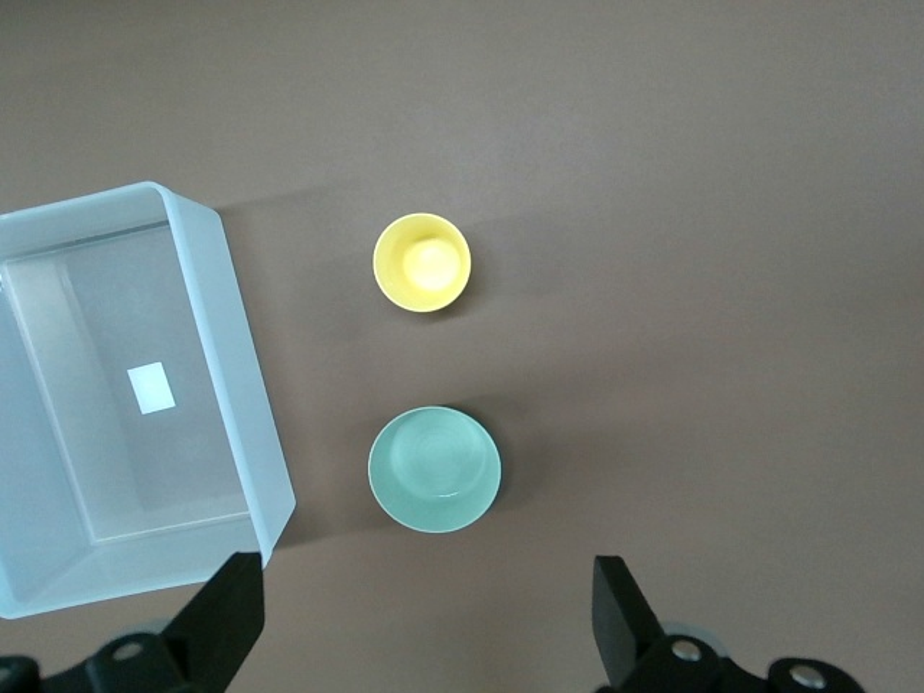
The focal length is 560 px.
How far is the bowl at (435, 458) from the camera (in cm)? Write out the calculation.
Real size ≈ 12.2 cm
Opposite edges: (368, 469), (500, 469)
Size in the image = 500 − 368 = 132 px
Depth = focal length × real size ÷ size in the image = 560 × 12.2 ÷ 132 = 51.8 cm
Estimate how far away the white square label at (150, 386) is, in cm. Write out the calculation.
Real size ≈ 4.6 cm
Opposite edges: (144, 365), (159, 411)
Size in the image = √((159 − 144)² + (411 − 365)²) = 48 px
Depth = focal length × real size ÷ size in the image = 560 × 4.6 ÷ 48 = 53.7 cm
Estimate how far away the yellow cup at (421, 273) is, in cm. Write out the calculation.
Real size ≈ 8.5 cm
Opposite edges: (421, 212), (421, 311)
Size in the image = 311 − 212 = 99 px
Depth = focal length × real size ÷ size in the image = 560 × 8.5 ÷ 99 = 48.1 cm
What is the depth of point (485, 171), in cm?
50.6
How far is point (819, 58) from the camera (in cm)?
48.3
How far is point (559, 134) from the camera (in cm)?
49.9
